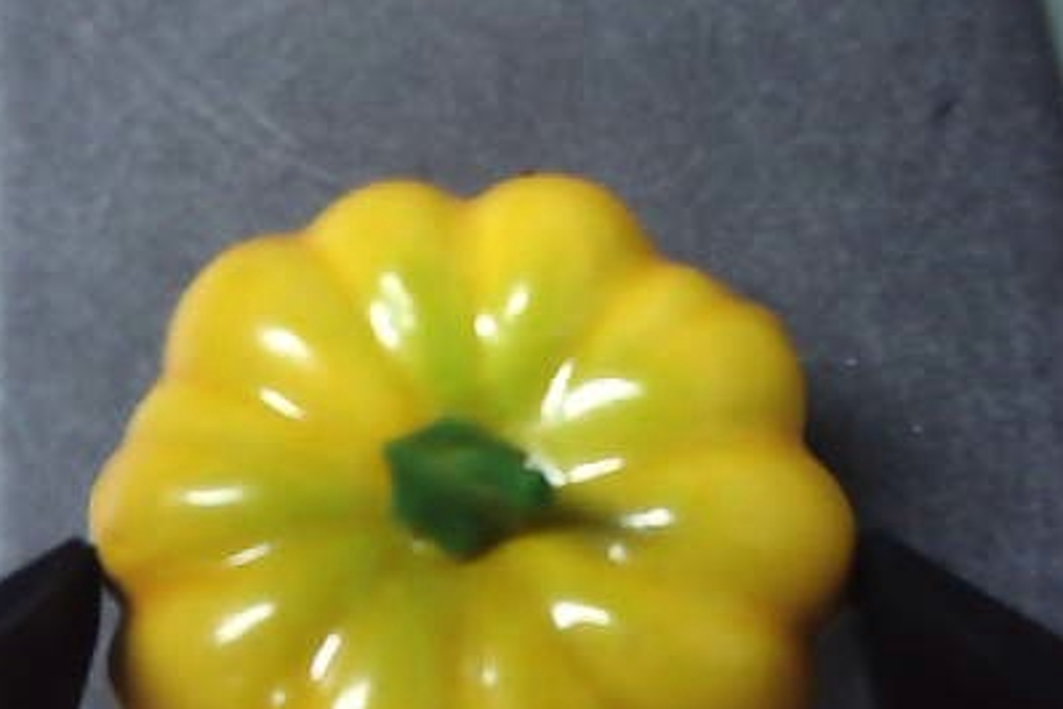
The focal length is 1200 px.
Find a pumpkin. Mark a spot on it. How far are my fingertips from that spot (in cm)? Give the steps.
Where the fingertips would meet: pixel (486, 578), depth ≈ 12.3 cm
Pumpkin: pixel (470, 537), depth ≈ 10.2 cm
Forward = object depth − fingertip depth = 10.2 − 12.3 = -2.1 cm
Right of the fingertips ≈ -0.2 cm
Down from the fingertips ≈ -0.9 cm
Total distance = √(forward² + right² + down²) = √((-2.1)² + (-0.2)² + (-0.9)²) = 2.3 cm
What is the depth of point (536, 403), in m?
0.11
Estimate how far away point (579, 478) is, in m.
0.11
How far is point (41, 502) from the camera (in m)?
0.17
